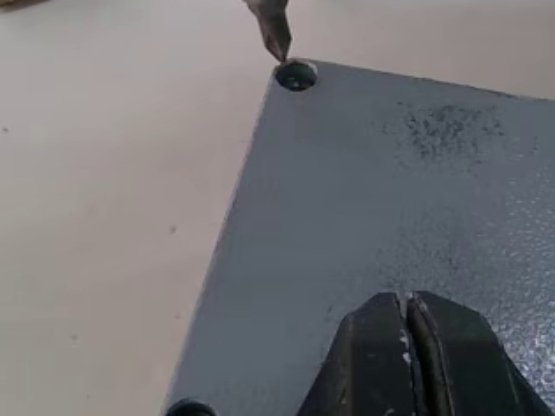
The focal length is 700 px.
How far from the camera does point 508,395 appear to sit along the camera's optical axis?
0.068m

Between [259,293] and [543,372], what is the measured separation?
0.147 feet

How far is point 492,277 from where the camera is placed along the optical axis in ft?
0.355

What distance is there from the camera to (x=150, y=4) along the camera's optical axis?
0.234m

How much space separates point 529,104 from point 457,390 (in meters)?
0.077

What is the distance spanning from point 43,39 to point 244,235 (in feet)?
0.468

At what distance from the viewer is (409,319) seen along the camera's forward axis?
0.308ft

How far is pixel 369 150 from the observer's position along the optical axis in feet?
0.406

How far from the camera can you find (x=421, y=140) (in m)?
0.124

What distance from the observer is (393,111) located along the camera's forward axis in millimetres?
128

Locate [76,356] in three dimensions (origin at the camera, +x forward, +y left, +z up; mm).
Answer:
(164, 47, -35)

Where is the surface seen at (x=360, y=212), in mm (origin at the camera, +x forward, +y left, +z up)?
(117, -14, -1)

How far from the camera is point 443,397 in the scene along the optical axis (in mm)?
68

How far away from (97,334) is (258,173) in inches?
2.73

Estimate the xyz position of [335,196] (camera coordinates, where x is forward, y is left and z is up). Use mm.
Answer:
(119, -10, 2)

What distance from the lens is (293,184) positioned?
120mm

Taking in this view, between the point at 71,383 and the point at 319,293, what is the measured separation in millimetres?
79

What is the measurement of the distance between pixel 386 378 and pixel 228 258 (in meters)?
0.047
